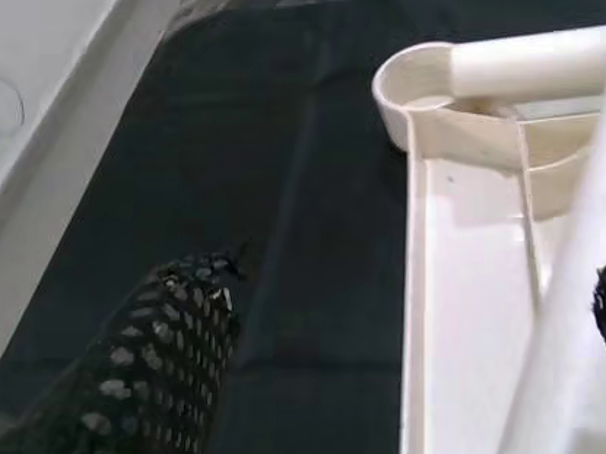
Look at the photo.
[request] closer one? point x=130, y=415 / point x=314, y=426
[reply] Point x=130, y=415.
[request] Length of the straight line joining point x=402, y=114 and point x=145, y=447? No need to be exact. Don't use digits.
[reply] Twenty-six centimetres.
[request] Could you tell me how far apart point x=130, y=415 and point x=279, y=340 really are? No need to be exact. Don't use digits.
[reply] Twenty-two centimetres.
